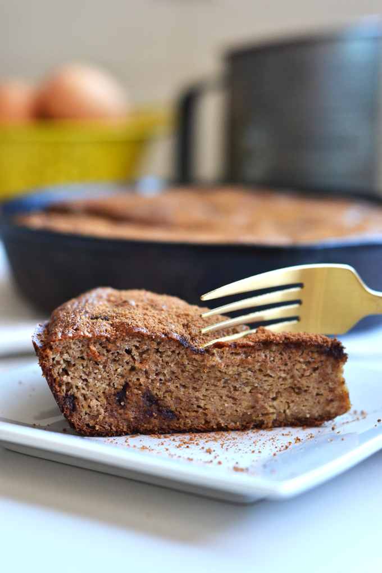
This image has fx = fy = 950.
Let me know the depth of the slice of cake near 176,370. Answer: The depth is 29.7 cm.
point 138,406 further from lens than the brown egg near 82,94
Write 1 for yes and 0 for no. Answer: 0
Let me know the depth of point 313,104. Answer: The camera is 55.2 cm from point 313,104.
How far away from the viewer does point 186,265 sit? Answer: 35.6 cm from the camera.
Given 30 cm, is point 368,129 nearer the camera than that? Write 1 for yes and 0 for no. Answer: 0
